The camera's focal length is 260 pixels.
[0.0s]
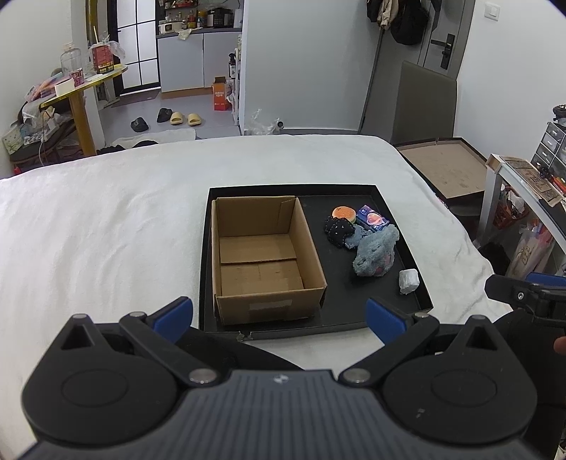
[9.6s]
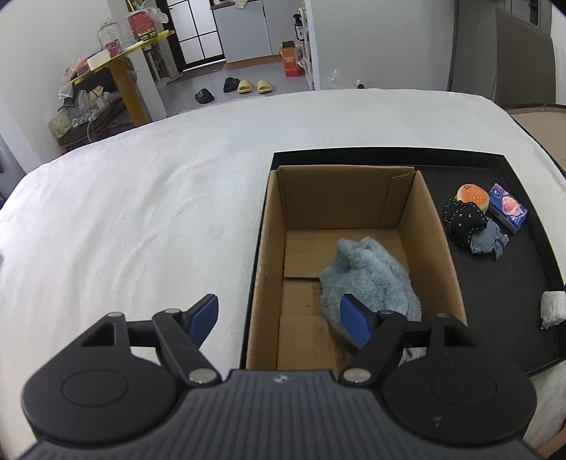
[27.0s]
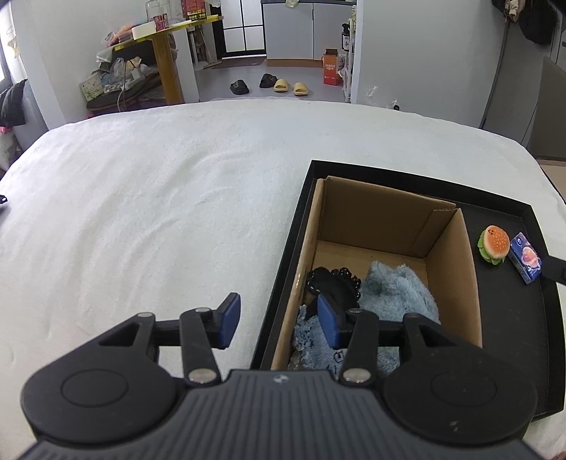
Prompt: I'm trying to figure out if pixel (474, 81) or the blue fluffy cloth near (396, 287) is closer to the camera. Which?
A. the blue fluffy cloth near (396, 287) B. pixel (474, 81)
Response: A

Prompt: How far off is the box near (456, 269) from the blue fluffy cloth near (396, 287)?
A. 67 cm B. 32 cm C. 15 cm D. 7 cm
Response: D

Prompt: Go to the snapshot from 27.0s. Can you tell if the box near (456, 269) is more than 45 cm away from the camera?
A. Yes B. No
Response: B

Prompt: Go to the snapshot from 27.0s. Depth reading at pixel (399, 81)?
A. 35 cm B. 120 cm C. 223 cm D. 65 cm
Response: B

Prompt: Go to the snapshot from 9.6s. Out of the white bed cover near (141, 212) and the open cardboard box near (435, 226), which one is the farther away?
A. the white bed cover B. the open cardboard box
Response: A

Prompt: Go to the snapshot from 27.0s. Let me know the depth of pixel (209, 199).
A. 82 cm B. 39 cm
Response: B

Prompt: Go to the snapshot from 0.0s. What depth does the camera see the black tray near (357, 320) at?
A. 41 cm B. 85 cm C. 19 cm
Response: A

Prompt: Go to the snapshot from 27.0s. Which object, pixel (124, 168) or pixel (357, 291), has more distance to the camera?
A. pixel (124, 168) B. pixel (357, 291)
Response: A

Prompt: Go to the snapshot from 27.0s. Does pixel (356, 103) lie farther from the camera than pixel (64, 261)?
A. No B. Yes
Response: B

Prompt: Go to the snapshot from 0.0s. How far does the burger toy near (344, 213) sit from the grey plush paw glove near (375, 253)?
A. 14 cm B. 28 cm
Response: A

